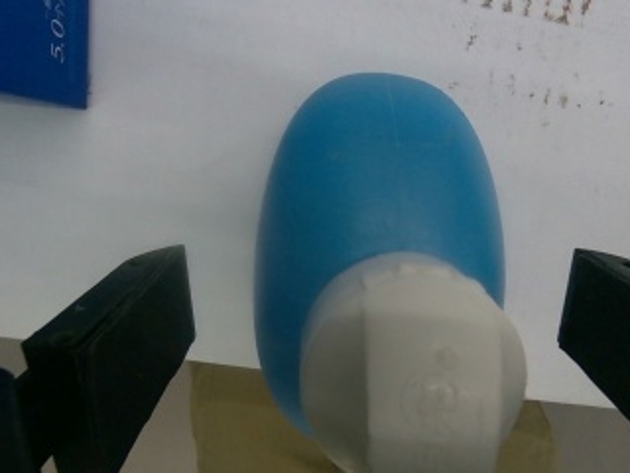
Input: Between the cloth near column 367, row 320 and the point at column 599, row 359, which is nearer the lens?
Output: The camera can't see the cloth from here.
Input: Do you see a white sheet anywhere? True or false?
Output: True.
